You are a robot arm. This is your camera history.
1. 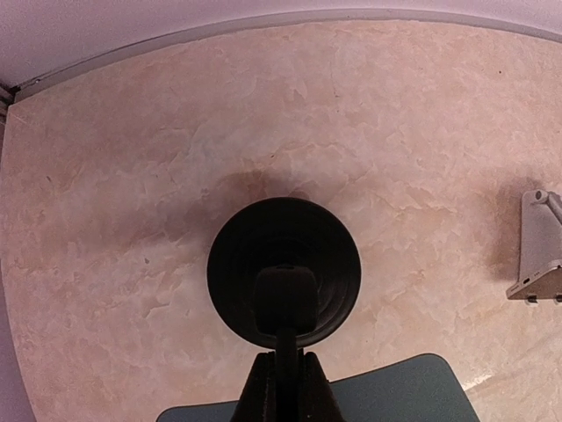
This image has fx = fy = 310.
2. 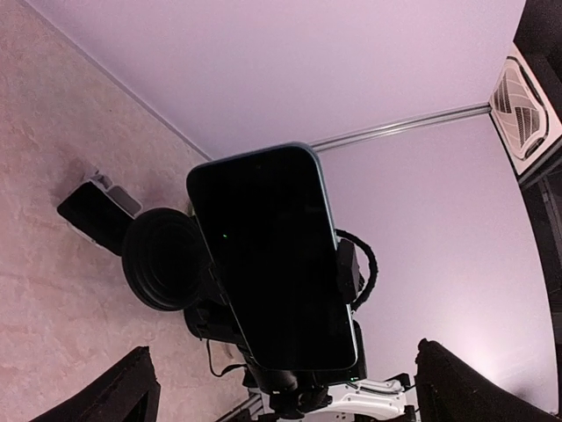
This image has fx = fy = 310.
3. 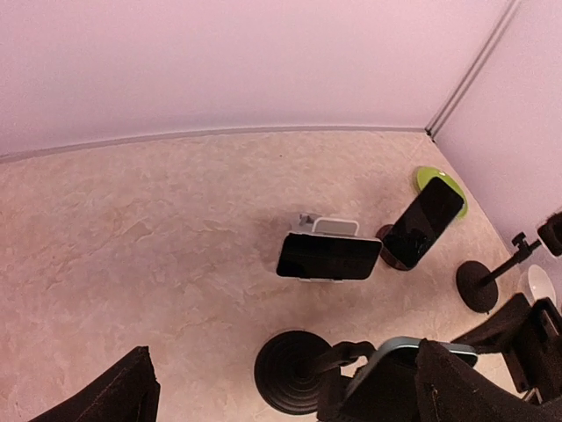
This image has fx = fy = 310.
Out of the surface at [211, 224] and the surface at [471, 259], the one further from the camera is the surface at [471, 259].
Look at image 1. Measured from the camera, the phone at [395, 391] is 11 cm away.
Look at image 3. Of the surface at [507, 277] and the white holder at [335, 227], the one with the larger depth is the surface at [507, 277].
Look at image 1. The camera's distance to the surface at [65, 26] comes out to 24 cm.
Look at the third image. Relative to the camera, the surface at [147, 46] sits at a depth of 41 cm.
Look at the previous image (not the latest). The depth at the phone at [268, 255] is 16 cm.
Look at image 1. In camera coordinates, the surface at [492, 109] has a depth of 27 cm.
